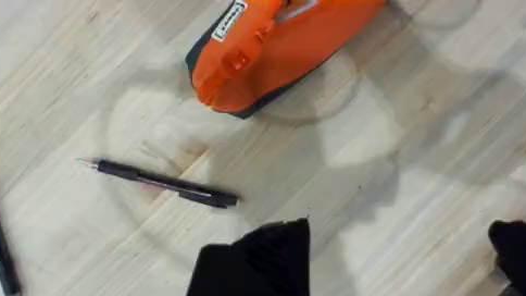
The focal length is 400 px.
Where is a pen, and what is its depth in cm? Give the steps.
Position in the image: (164, 183)
Edges: (78, 159), (236, 204)
Apparent size = √((236 − 78)² + (204 − 159)²) = 164 px
Actual size ≈ 14.8 cm
Distance = focal length × actual size / apparent size = 400 × 14.8 / 164 = 36.1 cm
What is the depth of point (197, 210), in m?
0.391
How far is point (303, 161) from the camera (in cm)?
40.4
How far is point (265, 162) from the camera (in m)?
0.396
